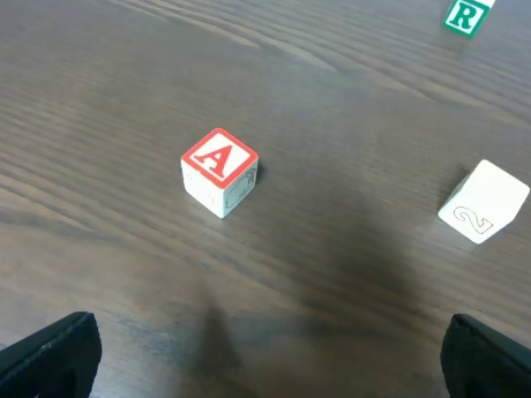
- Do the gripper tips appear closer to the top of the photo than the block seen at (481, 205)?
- No.
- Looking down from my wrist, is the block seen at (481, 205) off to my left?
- No.
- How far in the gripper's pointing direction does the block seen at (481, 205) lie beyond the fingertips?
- 10.9 cm or so.
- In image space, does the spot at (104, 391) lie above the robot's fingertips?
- No.
